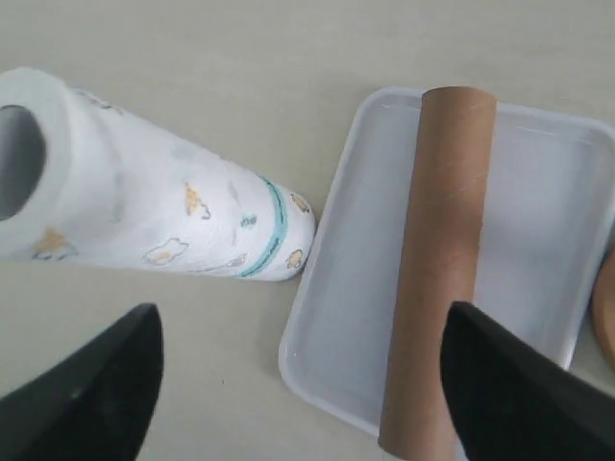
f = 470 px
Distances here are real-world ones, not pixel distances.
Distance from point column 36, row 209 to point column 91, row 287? 337 millimetres
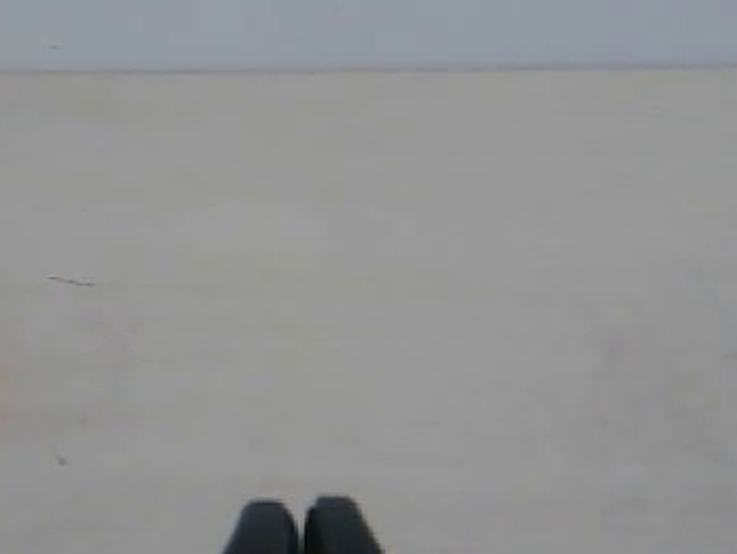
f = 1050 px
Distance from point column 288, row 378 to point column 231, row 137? 222 millimetres
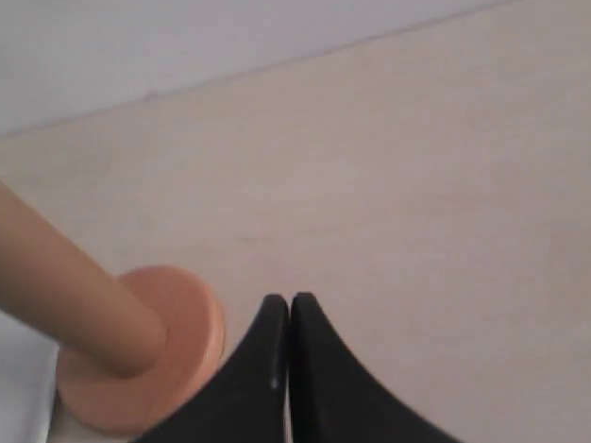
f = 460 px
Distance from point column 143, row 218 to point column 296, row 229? 163 millimetres
